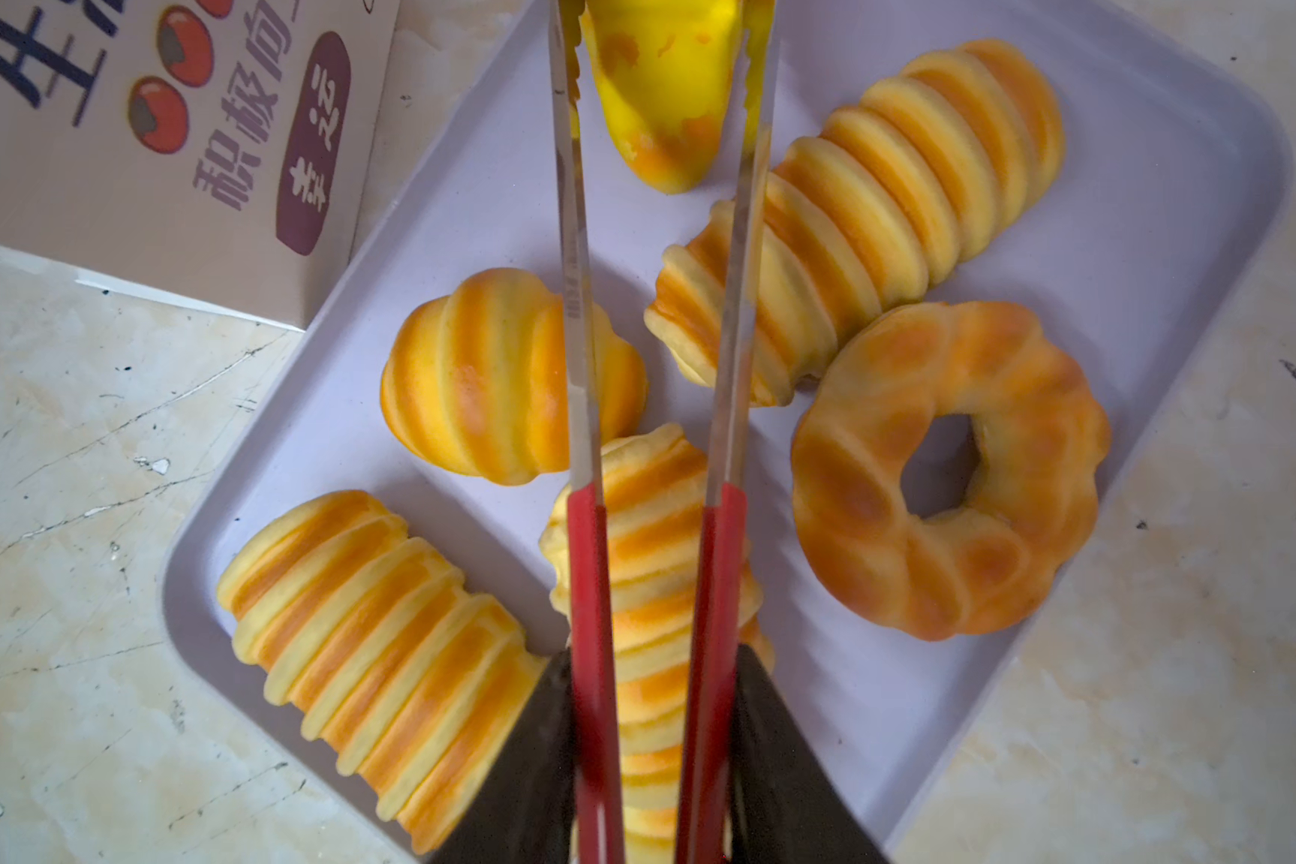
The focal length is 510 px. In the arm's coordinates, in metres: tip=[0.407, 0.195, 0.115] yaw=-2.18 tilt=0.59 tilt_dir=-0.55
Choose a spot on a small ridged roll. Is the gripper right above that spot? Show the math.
Small ridged roll: pixel (482, 377)
Where the gripper would land: (645, 691)
Error right in the picture ≈ -0.050 m
Error up in the picture ≈ 0.064 m
Picture right, in the arm's axes = (cos(yaw), sin(yaw)) = (cos(-2.18), sin(-2.18)) = (-0.572, -0.820)
Picture up, in the arm's axes = (-sin(yaw), cos(yaw)) = (0.820, -0.572)
Move = error right × picture right + error up × picture up = -0.050 × (-0.572, -0.820) + 0.064 × (0.820, -0.572) = (0.081, 0.004) m
Goal = tip + move = (0.407, 0.195) + (0.081, 0.004) = (0.488, 0.199) m
Distance to move = √(0.081² + 0.004²) = 0.081 m
Lined up (within 0.02 m)? 0.081 ≥ 0.02, so no
